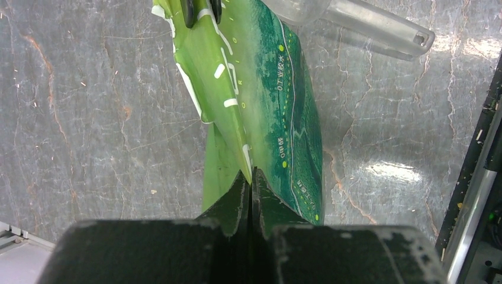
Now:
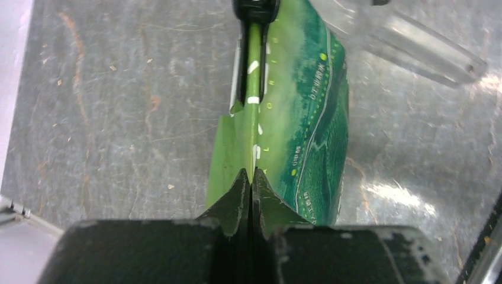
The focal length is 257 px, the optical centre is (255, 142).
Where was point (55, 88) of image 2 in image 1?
[32, 110]
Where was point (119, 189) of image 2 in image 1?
[106, 200]
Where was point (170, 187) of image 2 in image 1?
[153, 192]
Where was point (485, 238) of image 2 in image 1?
[459, 204]
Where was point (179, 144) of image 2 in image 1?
[156, 150]
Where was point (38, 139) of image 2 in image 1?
[23, 162]
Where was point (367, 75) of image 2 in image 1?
[323, 59]
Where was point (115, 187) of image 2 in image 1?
[102, 198]
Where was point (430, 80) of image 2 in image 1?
[385, 56]
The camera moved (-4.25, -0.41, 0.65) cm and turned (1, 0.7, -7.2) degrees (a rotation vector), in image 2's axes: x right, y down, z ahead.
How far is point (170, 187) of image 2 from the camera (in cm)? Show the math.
In image 1: (153, 192)
Lens distortion: small
Without the rotation = (153, 192) rotated by (-1, -0.7, 7.2) degrees = (143, 183)
Shift in x = 143 − 170 = -27 px
Pixels from centre = 143 − 255 = -112 px
Depth = (focal length × move right − pixels from centre × move ahead) ÷ shift = (257 × (-4.25) − (-112) × 0.65) ÷ (-27) = (-1092.25 − (-72.8)) ÷ (-27) = -1019.45 ÷ (-27) = 37.8 cm
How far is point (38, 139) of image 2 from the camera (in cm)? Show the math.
In image 1: (23, 162)
Lens distortion: small
Without the rotation = (23, 162) rotated by (-1, -0.7, 7.2) degrees = (16, 137)
Shift in x = 16 − 38 = -22 px
Pixels from centre = 16 − 255 = -239 px
Depth = (focal length × move right − pixels from centre × move ahead) ÷ shift = (257 × (-4.25) − (-239) × 0.65) ÷ (-22) = (-1092.25 − (-155.35)) ÷ (-22) = -936.9 ÷ (-22) = 42.6 cm
